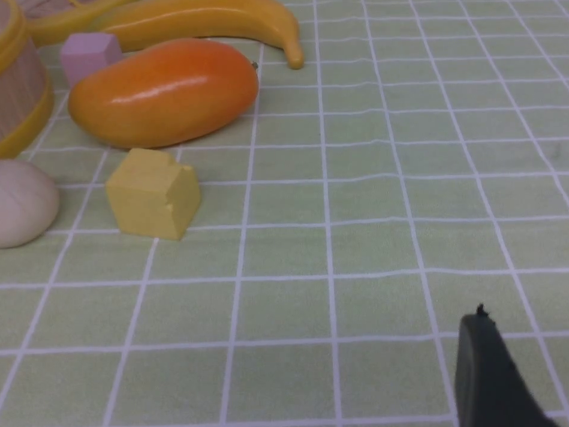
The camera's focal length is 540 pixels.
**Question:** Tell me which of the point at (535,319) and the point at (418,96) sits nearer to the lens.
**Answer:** The point at (535,319).

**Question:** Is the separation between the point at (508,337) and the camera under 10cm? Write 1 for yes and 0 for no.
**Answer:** 0

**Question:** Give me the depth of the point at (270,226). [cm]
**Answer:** Roughly 31.4cm.

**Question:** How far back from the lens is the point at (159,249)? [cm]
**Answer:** Roughly 30.7cm.

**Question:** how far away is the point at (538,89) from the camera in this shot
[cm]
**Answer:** Roughly 40.5cm.

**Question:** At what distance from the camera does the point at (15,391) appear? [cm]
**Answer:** Roughly 24.8cm.

